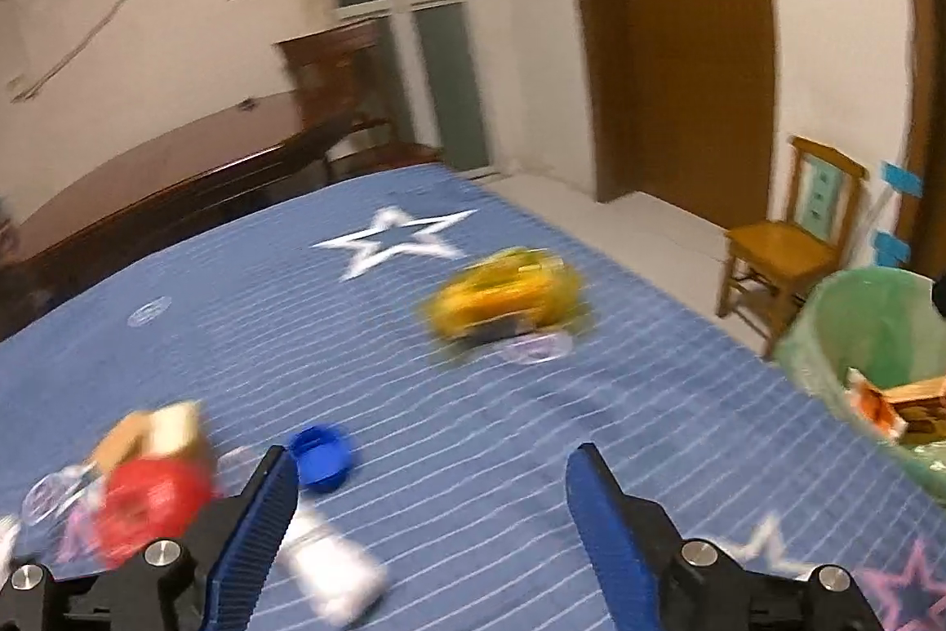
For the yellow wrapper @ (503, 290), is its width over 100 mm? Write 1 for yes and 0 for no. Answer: 0
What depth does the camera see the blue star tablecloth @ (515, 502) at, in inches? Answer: The depth is 9.2 in.
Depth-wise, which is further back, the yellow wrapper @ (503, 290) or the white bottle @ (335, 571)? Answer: The more distant is the yellow wrapper.
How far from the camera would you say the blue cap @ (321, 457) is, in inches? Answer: Around 10.7 in.
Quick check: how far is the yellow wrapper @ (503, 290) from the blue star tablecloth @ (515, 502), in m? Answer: Around 0.144 m.
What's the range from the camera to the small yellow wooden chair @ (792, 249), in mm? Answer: 1069 mm, roughly.
